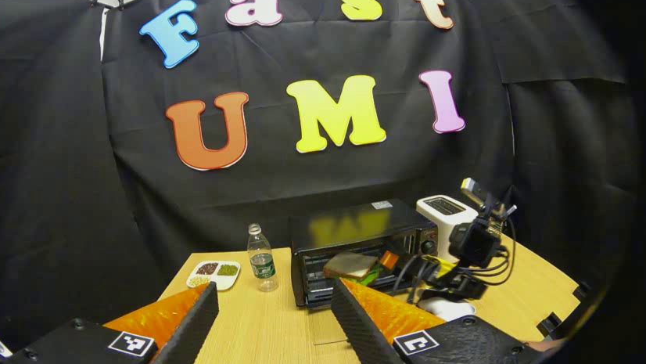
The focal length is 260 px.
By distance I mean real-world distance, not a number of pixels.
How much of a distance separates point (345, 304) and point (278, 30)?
37.55 inches

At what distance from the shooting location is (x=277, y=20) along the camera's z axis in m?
0.74

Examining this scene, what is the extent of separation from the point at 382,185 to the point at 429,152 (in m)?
0.25

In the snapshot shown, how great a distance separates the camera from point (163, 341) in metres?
0.07

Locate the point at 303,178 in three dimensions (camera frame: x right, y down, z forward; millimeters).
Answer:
(-66, -15, 867)

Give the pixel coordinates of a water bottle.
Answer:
(263, 258)

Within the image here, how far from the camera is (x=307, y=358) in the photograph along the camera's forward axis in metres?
0.37

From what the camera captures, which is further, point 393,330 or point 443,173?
point 443,173

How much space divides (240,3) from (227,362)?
1238mm

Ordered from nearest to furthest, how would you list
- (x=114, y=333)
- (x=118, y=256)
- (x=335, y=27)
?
(x=114, y=333)
(x=118, y=256)
(x=335, y=27)

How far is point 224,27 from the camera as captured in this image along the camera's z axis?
701 millimetres

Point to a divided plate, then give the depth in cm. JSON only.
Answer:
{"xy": [214, 271], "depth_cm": 63.3}

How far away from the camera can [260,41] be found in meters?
0.75

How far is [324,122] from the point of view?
2.798 ft

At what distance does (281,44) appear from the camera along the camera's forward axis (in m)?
0.77

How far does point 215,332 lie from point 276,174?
0.60 m

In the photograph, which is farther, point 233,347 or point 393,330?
point 233,347

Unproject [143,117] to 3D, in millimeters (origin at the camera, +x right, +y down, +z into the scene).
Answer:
(-642, -270, 707)

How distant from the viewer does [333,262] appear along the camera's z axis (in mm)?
574

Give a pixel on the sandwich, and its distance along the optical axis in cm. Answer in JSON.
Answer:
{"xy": [349, 265], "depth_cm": 55.6}
